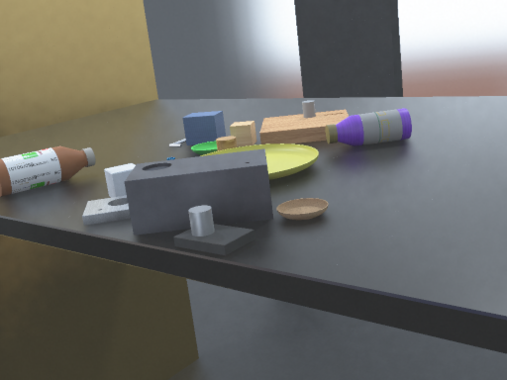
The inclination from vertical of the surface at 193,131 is 0 degrees.
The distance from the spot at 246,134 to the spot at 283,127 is 6.7 cm.
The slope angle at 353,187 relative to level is 0 degrees.
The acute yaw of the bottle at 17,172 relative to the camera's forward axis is 57 degrees.
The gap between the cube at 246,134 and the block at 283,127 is 1.1 cm.
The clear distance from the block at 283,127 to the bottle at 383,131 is 4.1 cm.
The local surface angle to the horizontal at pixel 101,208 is 1 degree.
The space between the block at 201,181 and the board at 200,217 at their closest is 1.6 cm.
